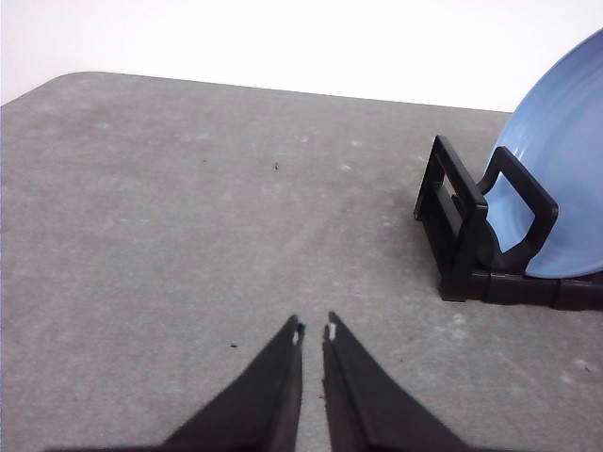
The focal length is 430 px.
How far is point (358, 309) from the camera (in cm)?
29.3
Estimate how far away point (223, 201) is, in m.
0.396
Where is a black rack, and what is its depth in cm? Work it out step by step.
Position in the image: (476, 270)
Endpoints: (505, 303), (516, 159)
Size in the image = √((516 - 505)² + (303 - 159)²) = 144 px
Real size ≈ 11.3 cm
Depth = focal length × real size / size in the image = 430 × 11.3 / 144 = 33.7 cm
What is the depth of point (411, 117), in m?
0.652
